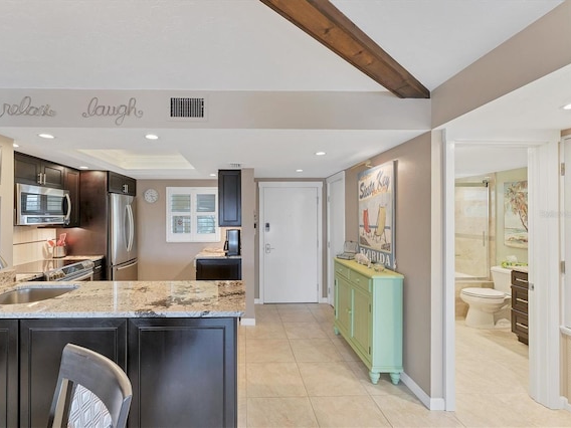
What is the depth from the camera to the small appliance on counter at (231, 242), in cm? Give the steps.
Edges: (232, 228), (232, 256)
Actual size across the line of sight ≈ 39.7 cm
Size in pixels = 256 - 228 = 28 px
Focal length ≈ 290 px
Depth = focal length × actual size / size in pixels = 290 × 39.7 / 28 = 411.2 cm
